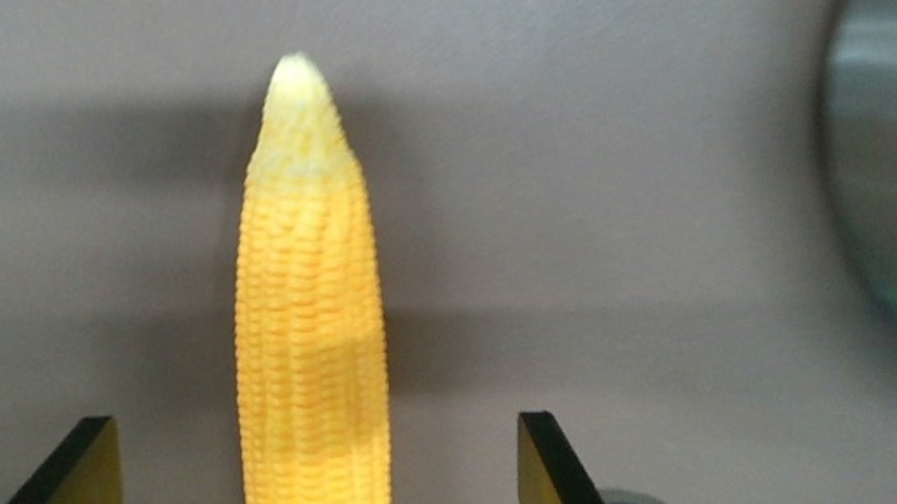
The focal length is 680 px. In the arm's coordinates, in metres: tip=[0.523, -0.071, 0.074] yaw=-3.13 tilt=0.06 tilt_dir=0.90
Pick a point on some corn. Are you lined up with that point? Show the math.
Corn: pixel (312, 371)
Where the gripper would land: (331, 366)
Offset right in the image ≈ -0.005 m
Offset up in the image ≈ -0.001 m
Image right, in the arm's axes = (cos(yaw), sin(yaw)) = (cos(-3.13), sin(-3.13)) = (-1.000, -0.012)
Image up, in the arm's axes = (-sin(yaw), cos(yaw)) = (0.012, -1.000)
Move = offset right * image right + offset up * image up = -0.005 * (-1.000, -0.012) + (-0.001) * (0.012, -1.000) = (0.005, 0.001) m
New position = tip + move = (0.523, -0.071) + (0.005, 0.001) = (0.528, -0.070) m
Length of the move = sqrt(0.005^2 + 0.001^2) = 0.005 m
Lined up (within 0.02 m)? 0.005 < 0.02, so yes
